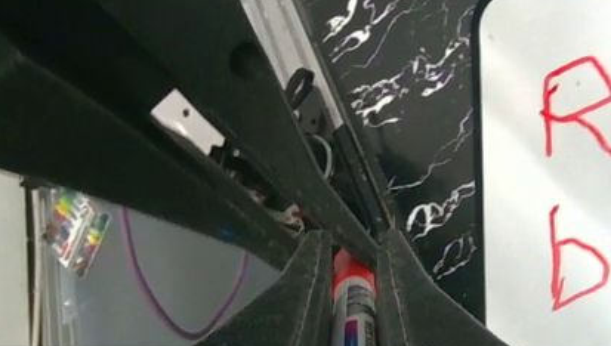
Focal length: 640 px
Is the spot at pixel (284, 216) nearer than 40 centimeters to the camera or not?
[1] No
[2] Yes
[2]

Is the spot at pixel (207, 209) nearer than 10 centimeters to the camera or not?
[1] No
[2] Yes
[1]

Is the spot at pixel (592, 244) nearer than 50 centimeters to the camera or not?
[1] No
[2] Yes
[2]

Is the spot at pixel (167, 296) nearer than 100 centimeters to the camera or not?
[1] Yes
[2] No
[1]

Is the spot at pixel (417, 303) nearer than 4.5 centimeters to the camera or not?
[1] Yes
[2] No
[2]

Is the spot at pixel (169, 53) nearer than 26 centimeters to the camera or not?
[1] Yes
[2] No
[1]

